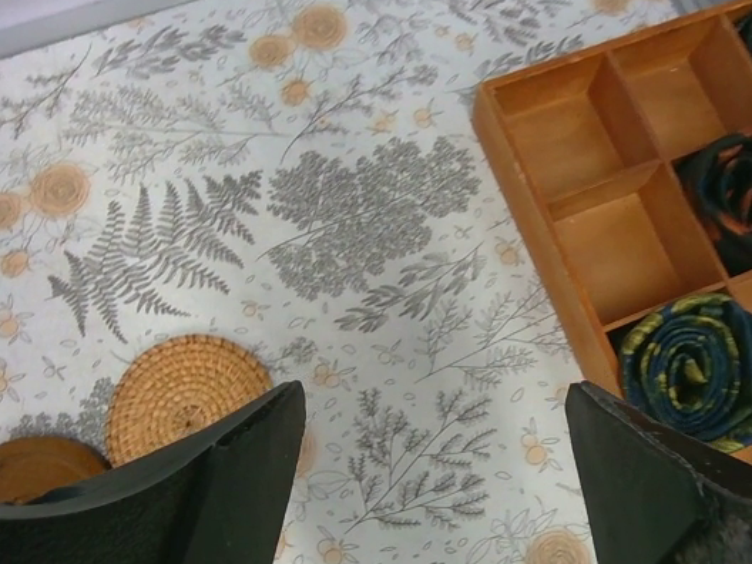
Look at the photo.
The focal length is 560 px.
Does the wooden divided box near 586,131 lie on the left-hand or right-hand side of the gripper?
right
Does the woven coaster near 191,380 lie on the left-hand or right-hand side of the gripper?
left
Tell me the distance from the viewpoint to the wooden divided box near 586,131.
39.2 centimeters
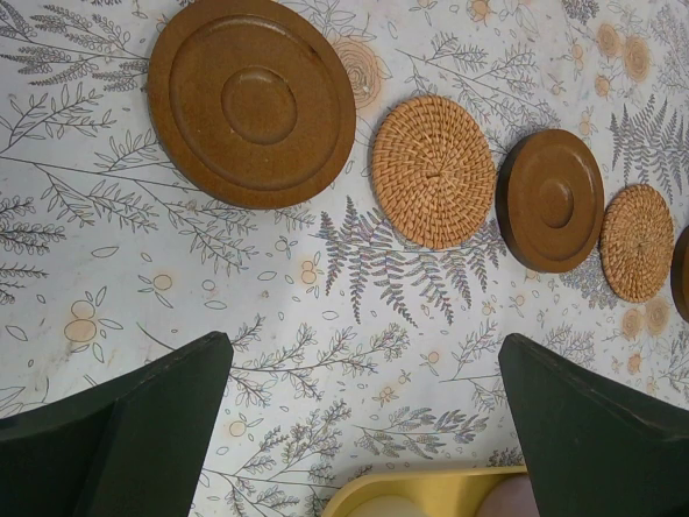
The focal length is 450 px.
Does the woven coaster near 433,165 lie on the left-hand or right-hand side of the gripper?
right
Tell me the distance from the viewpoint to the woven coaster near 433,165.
29.5 centimeters
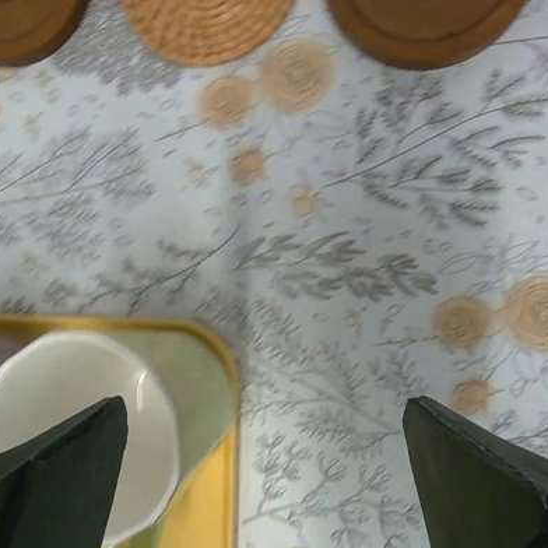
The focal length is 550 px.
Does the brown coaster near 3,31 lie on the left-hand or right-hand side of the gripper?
left
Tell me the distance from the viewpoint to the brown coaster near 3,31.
31.6 centimeters
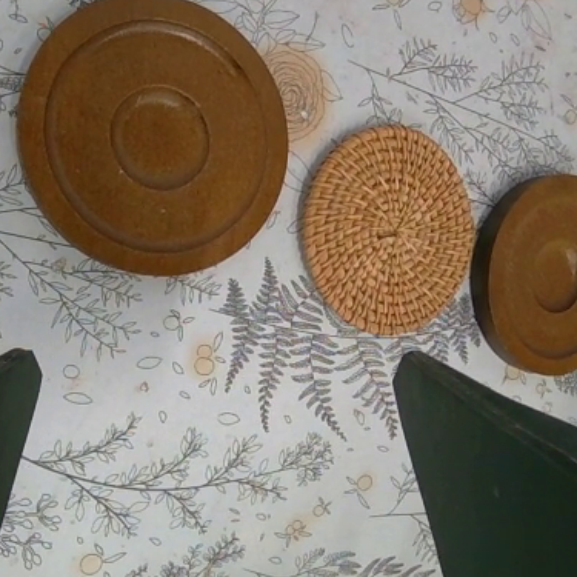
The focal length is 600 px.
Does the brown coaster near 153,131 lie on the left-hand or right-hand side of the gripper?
left
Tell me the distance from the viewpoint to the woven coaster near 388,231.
28.2 centimeters
